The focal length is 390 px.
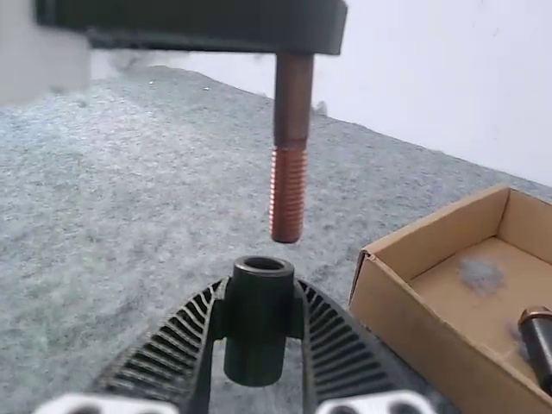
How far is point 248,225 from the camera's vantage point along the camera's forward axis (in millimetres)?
282

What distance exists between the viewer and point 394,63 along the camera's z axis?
432 millimetres

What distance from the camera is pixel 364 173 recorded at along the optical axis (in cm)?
36.9

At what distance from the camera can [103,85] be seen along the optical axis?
1.844 feet

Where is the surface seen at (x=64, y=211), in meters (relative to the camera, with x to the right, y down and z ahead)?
(-0.159, 0.003, 0.281)

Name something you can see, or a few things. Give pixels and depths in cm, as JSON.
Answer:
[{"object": "black sleeve", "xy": [260, 314], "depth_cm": 11.5}]

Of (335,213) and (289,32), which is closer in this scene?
(289,32)

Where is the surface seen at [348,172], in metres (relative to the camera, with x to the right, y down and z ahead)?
(0.060, -0.034, 0.370)

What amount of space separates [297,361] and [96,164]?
0.866ft

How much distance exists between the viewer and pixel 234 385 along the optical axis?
175 mm

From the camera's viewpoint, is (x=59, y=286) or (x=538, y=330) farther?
(x=59, y=286)

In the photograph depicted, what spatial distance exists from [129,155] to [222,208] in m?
0.13

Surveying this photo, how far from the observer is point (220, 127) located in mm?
454

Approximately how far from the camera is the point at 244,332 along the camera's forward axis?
11.6 centimetres

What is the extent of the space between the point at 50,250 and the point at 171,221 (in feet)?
0.25

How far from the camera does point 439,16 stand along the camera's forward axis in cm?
38.8

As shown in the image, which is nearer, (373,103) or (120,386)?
(120,386)
